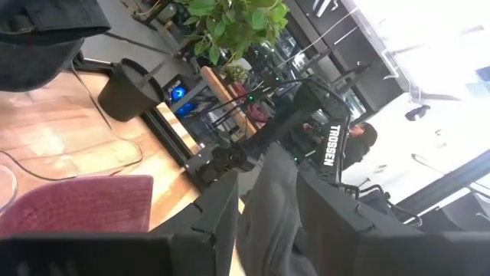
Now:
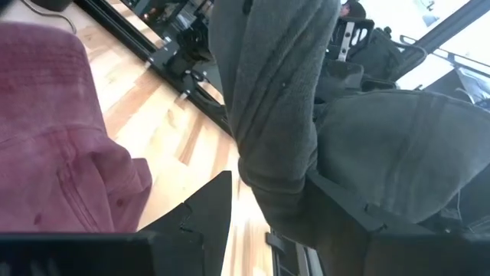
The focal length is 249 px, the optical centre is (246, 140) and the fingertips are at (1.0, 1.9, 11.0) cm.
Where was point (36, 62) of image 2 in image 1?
[122, 205]
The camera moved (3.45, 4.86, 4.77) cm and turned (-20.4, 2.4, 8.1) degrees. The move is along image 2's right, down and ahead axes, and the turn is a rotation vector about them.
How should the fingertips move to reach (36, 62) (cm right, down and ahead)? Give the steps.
In image 1: (122, 205)
Lens distortion: small
With the camera's turn undone = (122, 205) rotated by (20.4, -2.4, -8.1) degrees = (118, 133)
Shift in x = 118 - 36 = 82 px
Pixels from centre = 118 - 246 = -128 px
Depth = (focal length * move right - pixels from centre * move ahead) / shift = (249 * 3.45 - (-128) * 4.77) / 82 = (859.05 - (-610.56)) / 82 = 1469.61 / 82 = 17.9 cm
Right of the camera ~ -15.3 cm
Down from the camera ~ -5.7 cm
Offset = (right, down, depth) - fingertips = (-15.3, -5.7, 17.9) - (1.0, 1.9, 11.0) = (-16.3, -7.6, 6.9) cm
Between the fingers? no
